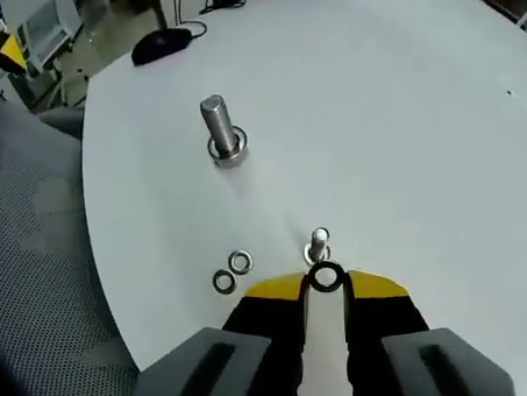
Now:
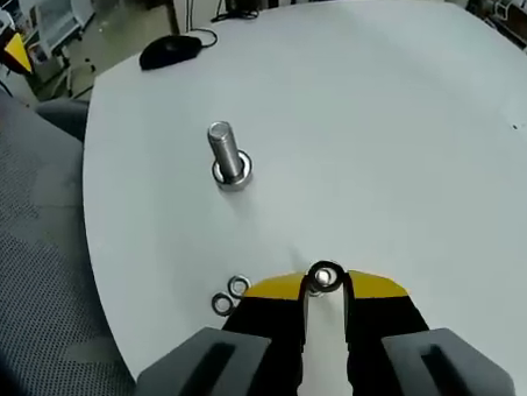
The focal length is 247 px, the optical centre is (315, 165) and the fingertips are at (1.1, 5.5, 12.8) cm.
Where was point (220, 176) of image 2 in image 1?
[216, 152]
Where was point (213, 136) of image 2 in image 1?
[206, 109]
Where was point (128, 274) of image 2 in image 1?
[129, 264]
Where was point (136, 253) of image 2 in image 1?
[136, 241]
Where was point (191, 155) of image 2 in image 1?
[186, 140]
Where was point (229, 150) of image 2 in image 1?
[223, 122]
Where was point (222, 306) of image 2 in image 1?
[224, 283]
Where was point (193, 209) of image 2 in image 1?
[190, 188]
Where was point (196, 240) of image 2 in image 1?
[194, 219]
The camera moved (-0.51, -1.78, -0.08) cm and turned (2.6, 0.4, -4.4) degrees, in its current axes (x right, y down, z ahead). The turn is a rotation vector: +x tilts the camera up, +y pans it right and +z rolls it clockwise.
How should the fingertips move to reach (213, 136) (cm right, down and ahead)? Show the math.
In image 1: (206, 109)
Lens distortion: too large to triangulate
Estimated depth ≈ 16.4 cm
Right of the camera ≈ -7.3 cm
Down from the camera ≈ -2.0 cm
Offset = (right, down, depth) - fingertips = (-7.3, -2.0, 16.4) - (1.1, 5.5, 12.8) = (-8.4, -7.5, 3.6) cm
If I closed now, would that point be between the fingertips? no
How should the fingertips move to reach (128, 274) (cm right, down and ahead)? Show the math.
In image 1: (129, 264)
Lens distortion: too large to triangulate
Estimated depth ≈ 15.7 cm
Right of the camera ≈ -16.8 cm
Down from the camera ≈ 9.8 cm
Offset = (right, down, depth) - fingertips = (-16.8, 9.8, 15.7) - (1.1, 5.5, 12.8) = (-17.9, 4.3, 2.9) cm
If I closed now, would that point be between the fingertips? no
